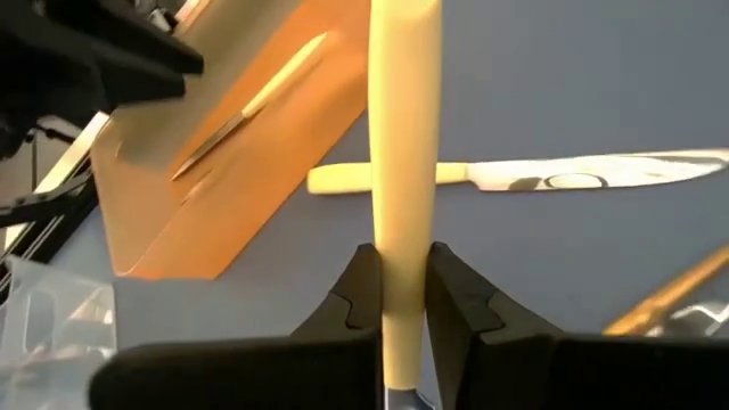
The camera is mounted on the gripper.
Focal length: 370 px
Estimate the true distance between the pale yellow-handled utensil near (404, 126) and the point at (654, 125). Tell me briefly. About 16.3 centimeters.
quick q: the pale yellow-handled utensil near (404, 126) farther from cam than the point at (41, 90)? Return a boolean. false
how far is it the point at (265, 321) to the point at (33, 96)
Tell me briefly. ~17.9 centimeters
What's the camera depth reading for the point at (265, 321)? Tell me briefly. The depth is 25.7 centimeters.
